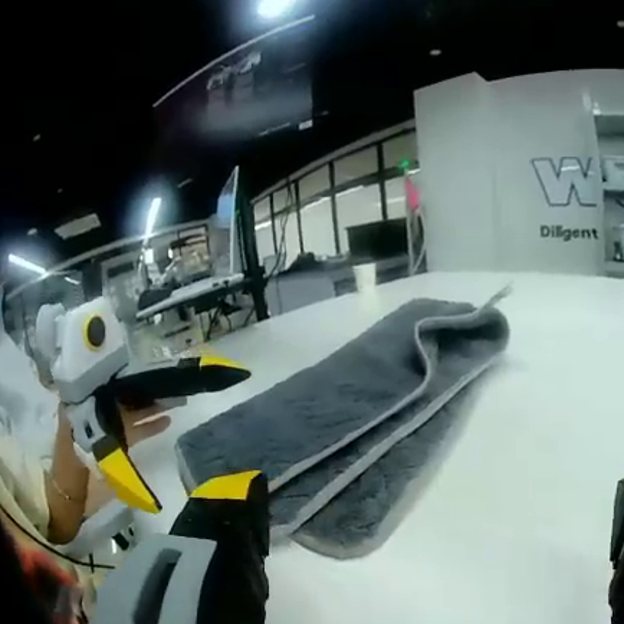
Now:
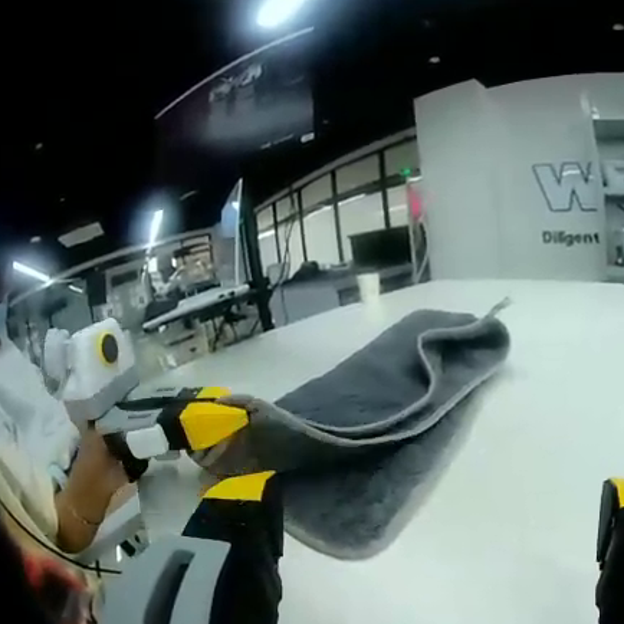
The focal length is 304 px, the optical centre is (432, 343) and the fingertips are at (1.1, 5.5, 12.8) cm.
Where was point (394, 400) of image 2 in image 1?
[389, 391]
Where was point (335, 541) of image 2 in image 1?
[327, 538]
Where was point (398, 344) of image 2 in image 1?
[395, 333]
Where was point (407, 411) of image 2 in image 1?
[403, 403]
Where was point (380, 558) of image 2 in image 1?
[373, 557]
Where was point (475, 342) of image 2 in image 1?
[473, 332]
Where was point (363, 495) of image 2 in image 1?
[355, 490]
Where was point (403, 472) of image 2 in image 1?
[397, 465]
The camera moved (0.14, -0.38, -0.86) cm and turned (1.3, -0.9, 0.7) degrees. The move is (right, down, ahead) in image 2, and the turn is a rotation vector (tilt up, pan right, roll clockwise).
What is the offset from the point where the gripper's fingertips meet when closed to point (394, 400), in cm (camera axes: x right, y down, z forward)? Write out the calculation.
Same point in image 1: (389, 391)
Lens distortion: small
With the camera's turn undone = (389, 391) rotated by (-1.3, 0.9, -0.7) degrees = (394, 398)
Shift in y = 398 - 400 = -2 px, too small to triangulate
Depth by eye ≈ 26.8 cm
Right of the camera = (x - centre x) × depth / focal length = (394 - 432) × 26.8 / 304 = -3.4 cm
Down from the camera = (y - centre y) × depth / focal length = (400 - 343) × 26.8 / 304 = 5.0 cm
Offset = (right, down, depth) - fingertips = (-3.4, 5.0, 26.8) - (1.1, 5.5, 12.8) = (-4.5, -0.5, 14.0) cm
Between the fingers? no
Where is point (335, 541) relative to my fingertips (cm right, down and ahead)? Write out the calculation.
Same point in image 1: (327, 538)
Lens distortion: too large to triangulate
Depth by eye ≈ 14.1 cm
Right of the camera ≈ -5.6 cm
Down from the camera ≈ 11.4 cm
Offset = (right, down, depth) - fingertips = (-5.6, 11.4, 14.1) - (1.1, 5.5, 12.8) = (-6.7, 5.9, 1.3) cm
Between the fingers? no
